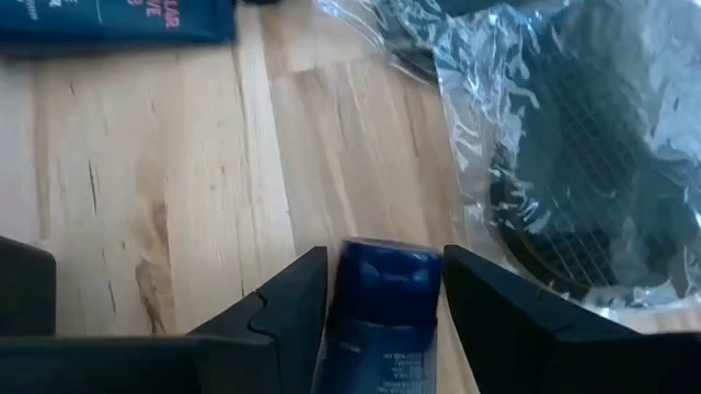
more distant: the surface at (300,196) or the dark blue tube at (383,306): the surface at (300,196)
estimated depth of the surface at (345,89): 0.13 metres
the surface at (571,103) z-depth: 0.11 metres
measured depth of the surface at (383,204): 0.12 metres
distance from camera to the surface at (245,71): 0.13 metres
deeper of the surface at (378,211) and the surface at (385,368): the surface at (378,211)
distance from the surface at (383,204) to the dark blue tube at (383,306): 0.04 metres
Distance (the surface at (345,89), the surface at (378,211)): 0.05 metres
